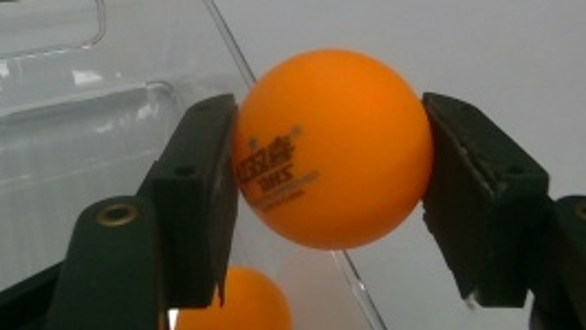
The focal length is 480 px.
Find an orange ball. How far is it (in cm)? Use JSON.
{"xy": [331, 152], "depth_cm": 7.4}
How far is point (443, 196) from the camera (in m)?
0.08
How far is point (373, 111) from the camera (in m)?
0.07
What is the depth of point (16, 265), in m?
0.18
